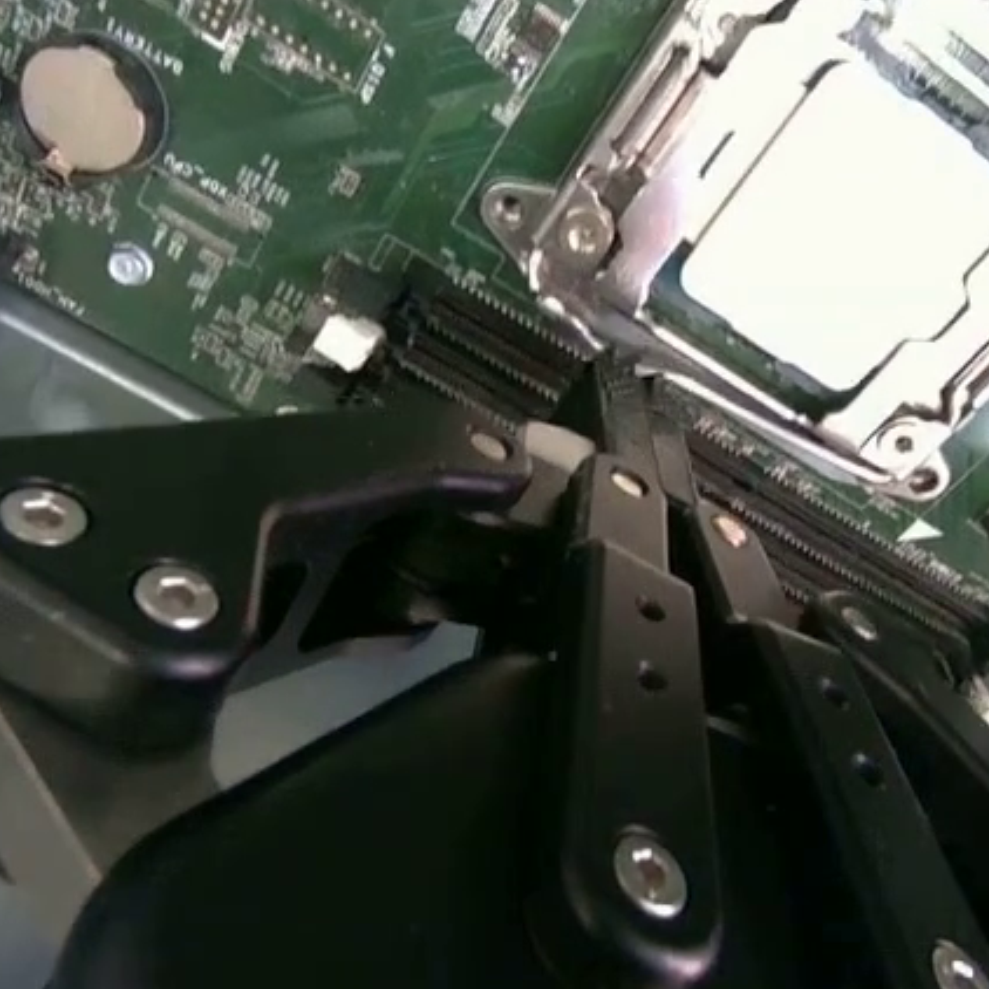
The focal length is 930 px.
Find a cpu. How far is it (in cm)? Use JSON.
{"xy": [865, 207], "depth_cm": 14.5}
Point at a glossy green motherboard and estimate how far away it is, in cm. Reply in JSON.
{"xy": [280, 193], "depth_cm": 15.8}
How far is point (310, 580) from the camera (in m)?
0.093
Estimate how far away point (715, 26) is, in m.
0.136
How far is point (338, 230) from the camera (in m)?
0.161
